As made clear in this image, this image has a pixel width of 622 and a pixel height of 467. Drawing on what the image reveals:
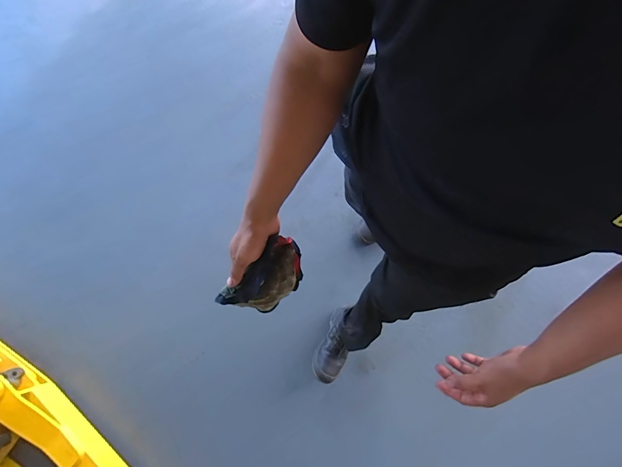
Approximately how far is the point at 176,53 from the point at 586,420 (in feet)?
7.72

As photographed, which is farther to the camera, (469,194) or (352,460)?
(352,460)

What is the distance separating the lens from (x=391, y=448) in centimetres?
125.2

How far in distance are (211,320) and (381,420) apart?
2.508 ft

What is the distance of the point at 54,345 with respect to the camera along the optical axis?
4.493 ft

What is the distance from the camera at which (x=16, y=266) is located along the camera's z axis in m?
1.43

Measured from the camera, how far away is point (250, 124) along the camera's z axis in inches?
68.13

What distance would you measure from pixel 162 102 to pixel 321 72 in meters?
1.49

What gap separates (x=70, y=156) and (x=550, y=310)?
2.08 metres

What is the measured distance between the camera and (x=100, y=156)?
1.58 metres

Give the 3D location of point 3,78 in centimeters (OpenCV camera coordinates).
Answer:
(-136.0, -68.6, 149.8)

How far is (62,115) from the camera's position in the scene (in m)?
1.50

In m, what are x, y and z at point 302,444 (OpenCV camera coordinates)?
(-0.031, 0.802, 1.288)

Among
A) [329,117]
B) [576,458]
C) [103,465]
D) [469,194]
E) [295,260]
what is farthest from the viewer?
[576,458]

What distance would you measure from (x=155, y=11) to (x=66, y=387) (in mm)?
1660

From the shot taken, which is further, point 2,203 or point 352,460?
point 2,203

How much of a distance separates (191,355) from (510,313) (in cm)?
122.3

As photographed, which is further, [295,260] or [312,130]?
[295,260]

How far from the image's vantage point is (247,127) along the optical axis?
1726 mm

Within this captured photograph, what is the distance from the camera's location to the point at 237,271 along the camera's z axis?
548 millimetres

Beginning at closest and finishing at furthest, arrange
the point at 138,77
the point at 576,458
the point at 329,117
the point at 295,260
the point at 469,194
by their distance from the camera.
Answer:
1. the point at 469,194
2. the point at 329,117
3. the point at 295,260
4. the point at 576,458
5. the point at 138,77

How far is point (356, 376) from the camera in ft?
4.33

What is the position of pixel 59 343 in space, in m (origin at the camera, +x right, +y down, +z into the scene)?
(-1.026, 0.449, 1.379)
